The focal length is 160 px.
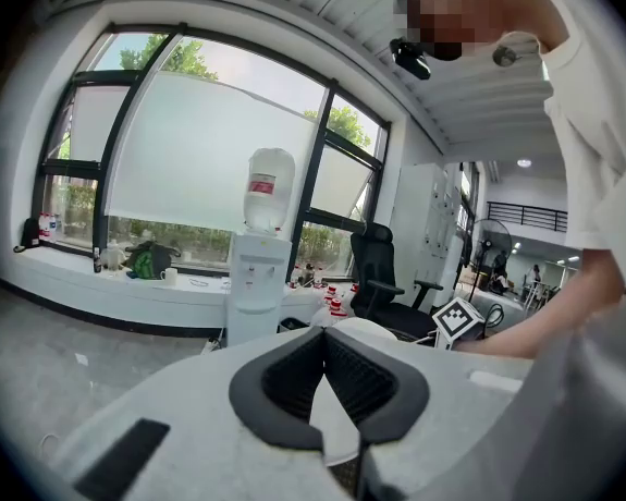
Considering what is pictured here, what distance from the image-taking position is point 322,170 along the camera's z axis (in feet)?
5.19

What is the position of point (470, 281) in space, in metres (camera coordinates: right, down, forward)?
(5.366, 1.113, 4.178)

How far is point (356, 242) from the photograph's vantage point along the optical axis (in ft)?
4.19

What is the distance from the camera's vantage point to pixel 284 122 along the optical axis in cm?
126.8

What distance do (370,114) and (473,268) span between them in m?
5.92

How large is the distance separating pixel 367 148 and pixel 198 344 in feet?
8.46

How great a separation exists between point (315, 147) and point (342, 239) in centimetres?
102.5

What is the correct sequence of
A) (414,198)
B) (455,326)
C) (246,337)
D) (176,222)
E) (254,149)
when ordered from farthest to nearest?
(414,198), (254,149), (176,222), (246,337), (455,326)

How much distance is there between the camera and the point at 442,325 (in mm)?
247

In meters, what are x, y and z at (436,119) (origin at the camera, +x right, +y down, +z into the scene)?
(1.760, -1.905, 1.597)

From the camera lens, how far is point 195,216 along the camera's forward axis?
45.59 inches

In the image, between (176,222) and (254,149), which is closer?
(176,222)

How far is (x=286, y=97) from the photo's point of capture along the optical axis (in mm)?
1198

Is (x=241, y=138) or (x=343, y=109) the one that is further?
(x=343, y=109)

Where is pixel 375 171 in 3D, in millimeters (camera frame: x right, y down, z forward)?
(775, -997, 1850)

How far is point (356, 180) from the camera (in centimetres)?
183.1

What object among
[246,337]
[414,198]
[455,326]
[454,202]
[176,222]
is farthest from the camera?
[454,202]

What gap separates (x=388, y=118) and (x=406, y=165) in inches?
28.60

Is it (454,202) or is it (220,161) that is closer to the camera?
(220,161)

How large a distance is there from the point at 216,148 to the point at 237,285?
110.8 cm

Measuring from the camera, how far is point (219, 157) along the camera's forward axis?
3.686ft

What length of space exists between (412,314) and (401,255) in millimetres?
646

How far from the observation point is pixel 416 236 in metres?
1.41
